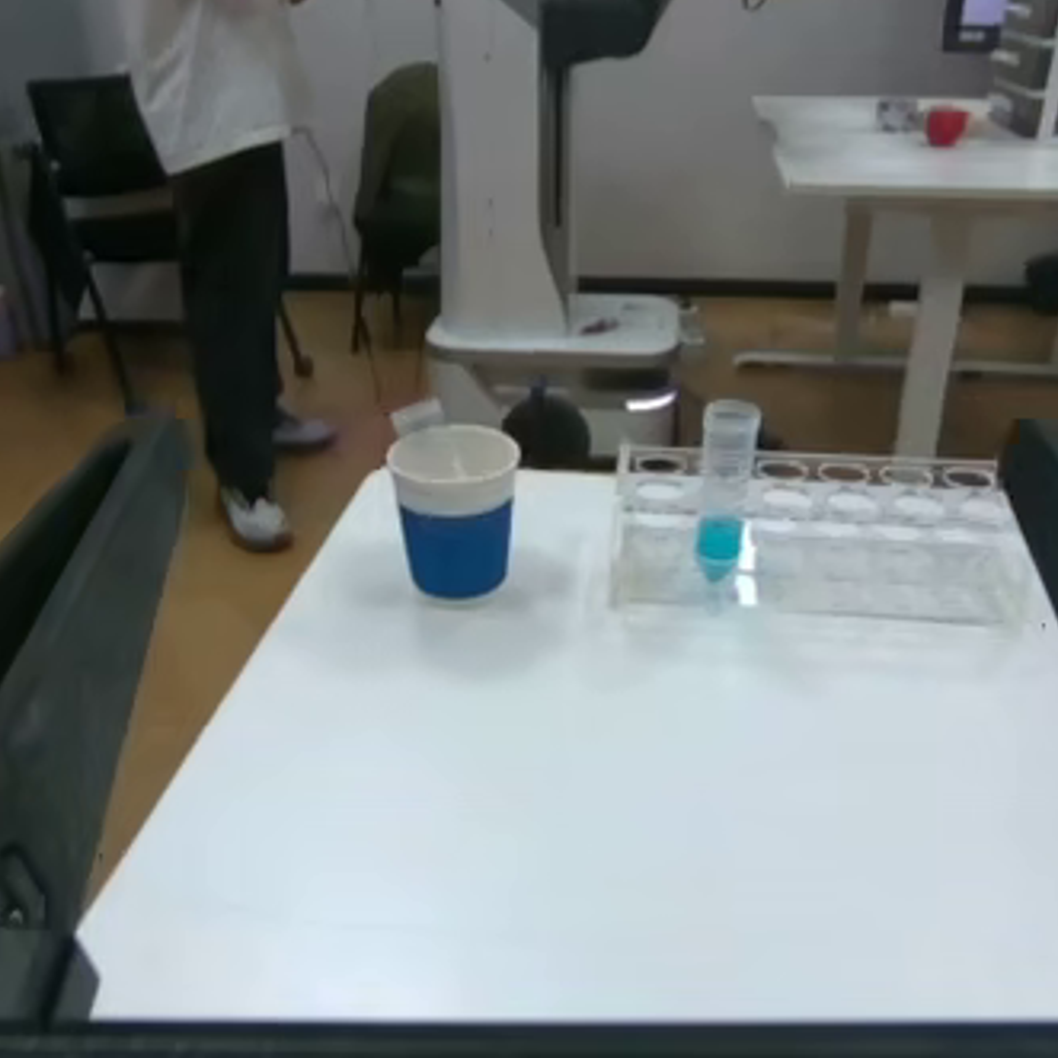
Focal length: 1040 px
Suppose the blue-liquid tube gets bumped rightward in the photo. Does that move it toward the centre?
[a] yes [b] no
b
If you stood behind the lens, would the cup be on your right compared to the blue-liquid tube?
[a] yes [b] no
b
